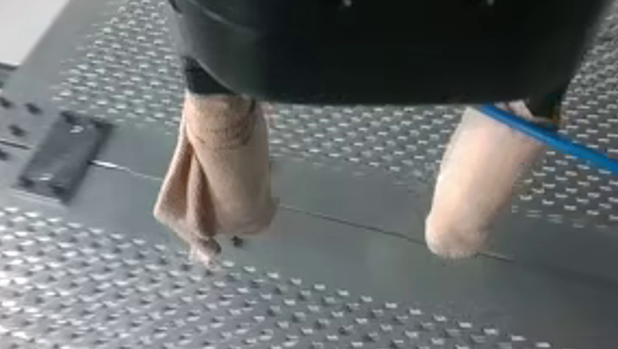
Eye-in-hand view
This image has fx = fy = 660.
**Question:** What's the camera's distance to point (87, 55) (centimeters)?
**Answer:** ~70.9 centimeters

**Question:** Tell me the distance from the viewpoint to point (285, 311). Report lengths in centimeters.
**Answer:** ~53.2 centimeters

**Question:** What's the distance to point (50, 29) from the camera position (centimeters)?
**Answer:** ~73.0 centimeters

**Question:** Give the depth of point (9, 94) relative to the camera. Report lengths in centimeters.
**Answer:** ~67.1 centimeters

